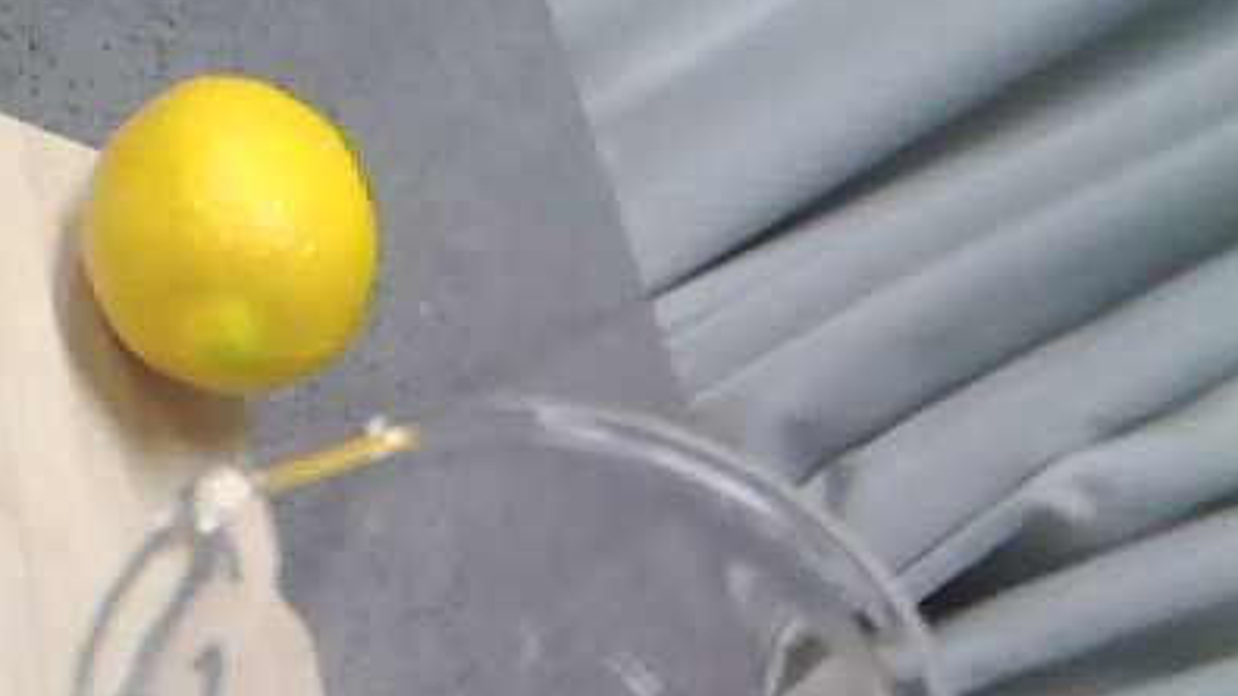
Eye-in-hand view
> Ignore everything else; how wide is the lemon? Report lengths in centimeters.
Around 6.3 centimetres.
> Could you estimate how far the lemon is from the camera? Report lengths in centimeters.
Around 32.2 centimetres.
